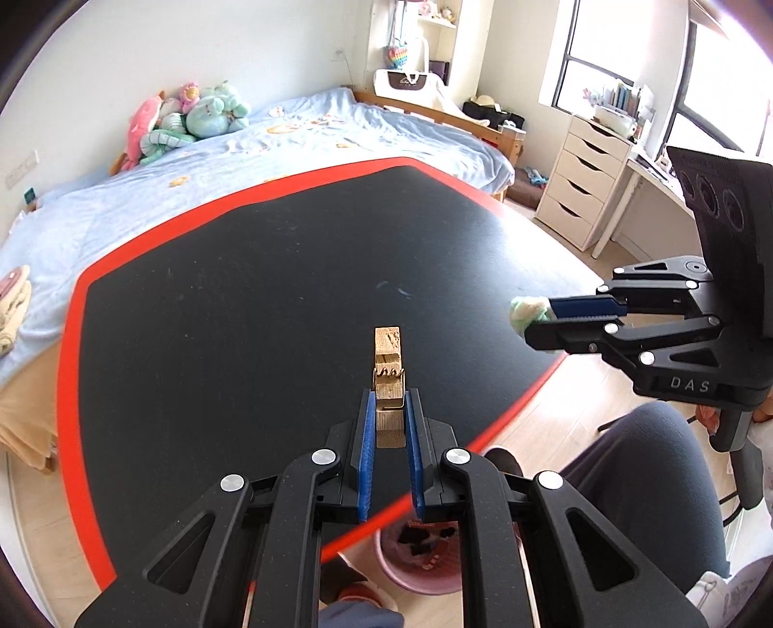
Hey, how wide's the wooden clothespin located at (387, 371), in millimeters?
approximately 13 millimeters
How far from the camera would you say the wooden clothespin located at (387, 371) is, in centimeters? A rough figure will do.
approximately 13 centimeters
